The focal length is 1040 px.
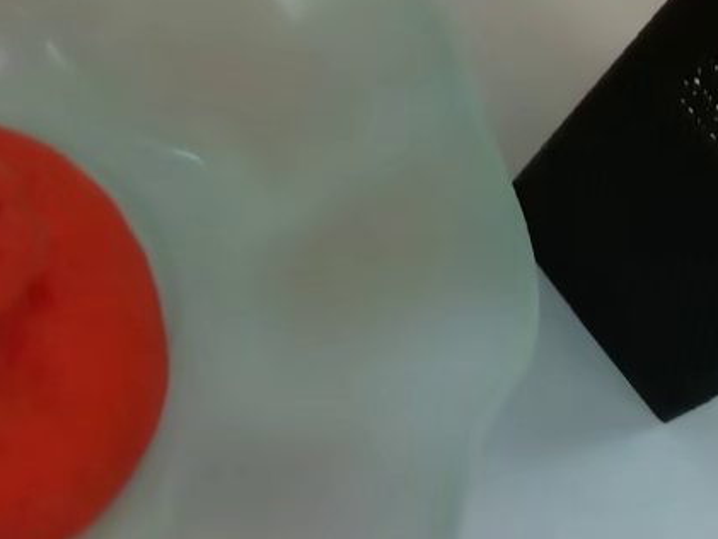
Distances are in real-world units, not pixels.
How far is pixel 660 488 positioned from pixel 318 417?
91mm

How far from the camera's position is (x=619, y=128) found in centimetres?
22.8

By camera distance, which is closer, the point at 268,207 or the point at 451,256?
the point at 451,256

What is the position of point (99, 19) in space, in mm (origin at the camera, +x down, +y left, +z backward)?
(-62, 64, -258)

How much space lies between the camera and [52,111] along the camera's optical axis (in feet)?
0.83

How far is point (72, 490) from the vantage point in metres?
0.19

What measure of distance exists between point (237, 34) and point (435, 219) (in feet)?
0.24

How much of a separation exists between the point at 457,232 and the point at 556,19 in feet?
0.42

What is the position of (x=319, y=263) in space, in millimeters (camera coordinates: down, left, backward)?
(-1, 9, -240)

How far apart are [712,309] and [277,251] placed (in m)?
0.10

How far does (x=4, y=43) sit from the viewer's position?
0.25 meters

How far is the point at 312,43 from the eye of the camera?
0.25 m

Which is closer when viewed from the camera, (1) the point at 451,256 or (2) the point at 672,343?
(1) the point at 451,256

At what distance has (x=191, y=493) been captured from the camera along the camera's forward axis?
8.76 inches

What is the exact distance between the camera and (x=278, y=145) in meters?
0.25

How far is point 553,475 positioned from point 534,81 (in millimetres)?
117

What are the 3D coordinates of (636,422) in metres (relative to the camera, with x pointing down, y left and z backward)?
(0.039, -0.070, -0.264)

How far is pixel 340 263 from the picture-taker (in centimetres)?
23.6

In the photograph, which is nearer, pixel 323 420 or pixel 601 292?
pixel 323 420

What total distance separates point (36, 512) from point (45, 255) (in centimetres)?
4.4

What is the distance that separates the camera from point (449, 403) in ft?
0.67
